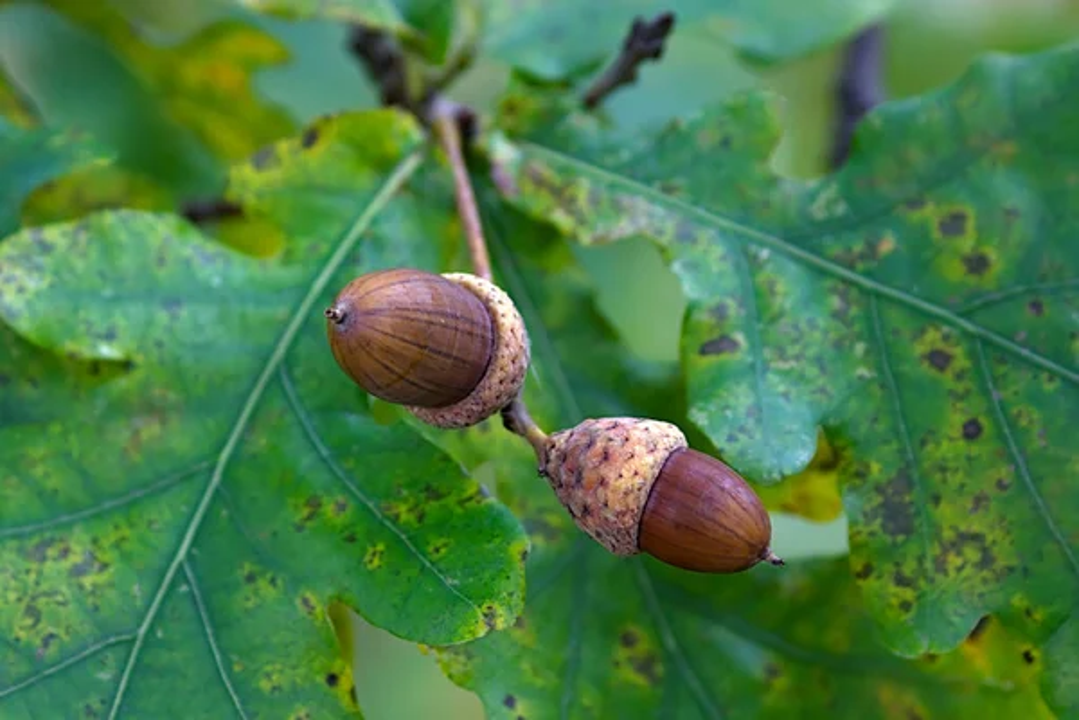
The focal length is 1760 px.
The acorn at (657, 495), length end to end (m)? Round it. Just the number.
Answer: 0.03
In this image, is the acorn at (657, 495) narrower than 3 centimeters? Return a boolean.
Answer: true
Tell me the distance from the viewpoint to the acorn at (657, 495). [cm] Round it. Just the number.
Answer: 19
